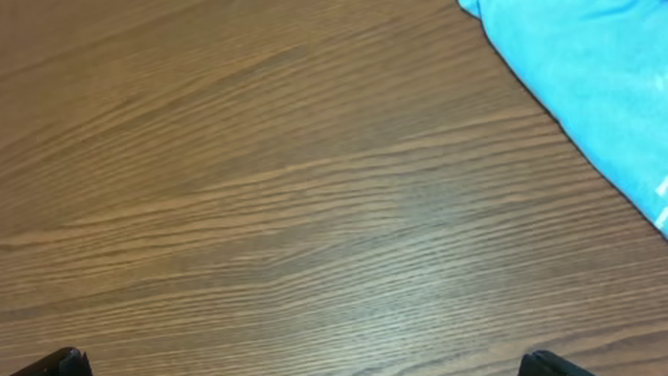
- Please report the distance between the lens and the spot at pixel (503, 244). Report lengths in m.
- It's roughly 0.317 metres from the lens.
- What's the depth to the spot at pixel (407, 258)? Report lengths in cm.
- 32.6 centimetres from the camera.
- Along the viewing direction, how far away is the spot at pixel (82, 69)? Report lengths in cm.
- That's 47.9 centimetres.
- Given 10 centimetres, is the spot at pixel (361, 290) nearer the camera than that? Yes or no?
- No.
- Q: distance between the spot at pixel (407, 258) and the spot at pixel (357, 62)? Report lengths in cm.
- Somewhere around 17.8 centimetres.
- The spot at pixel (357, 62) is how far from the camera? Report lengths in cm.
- About 40.2 centimetres.
